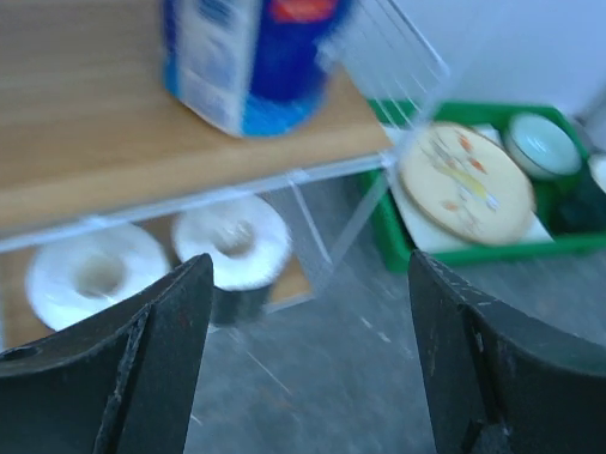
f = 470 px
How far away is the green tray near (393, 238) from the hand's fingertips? 38.9 centimetres
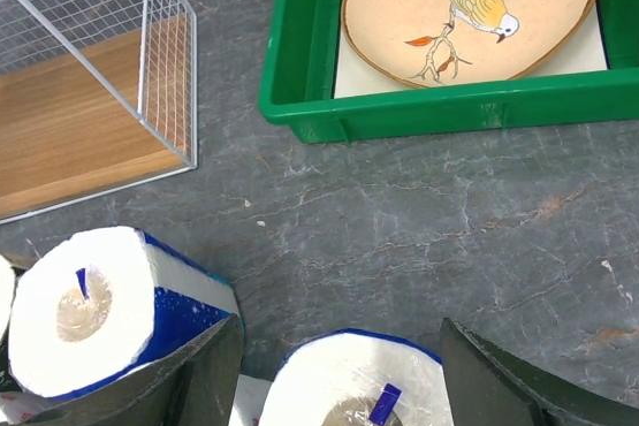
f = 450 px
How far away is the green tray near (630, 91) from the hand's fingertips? 27.1 centimetres
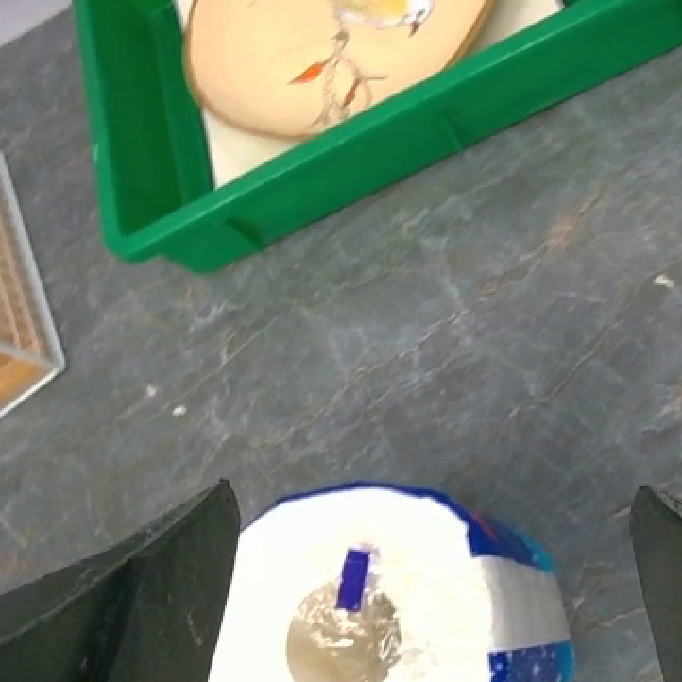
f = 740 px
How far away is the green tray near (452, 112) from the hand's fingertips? 26.4 centimetres
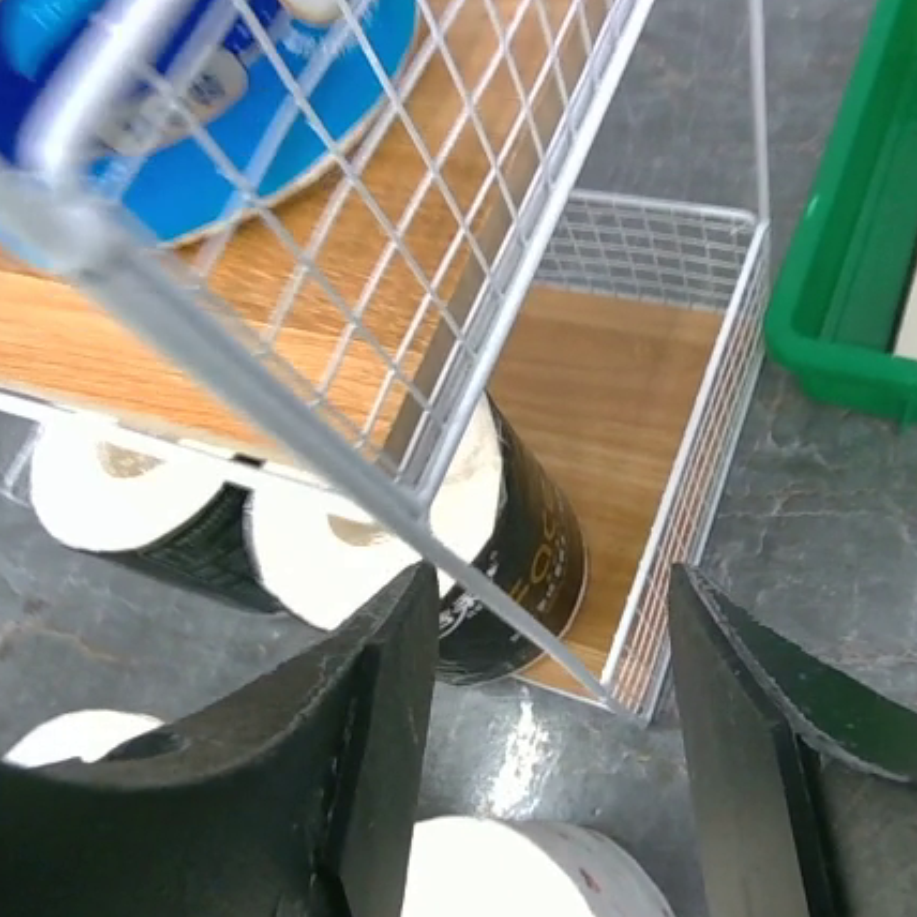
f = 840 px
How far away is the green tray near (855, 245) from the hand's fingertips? 32.3 centimetres
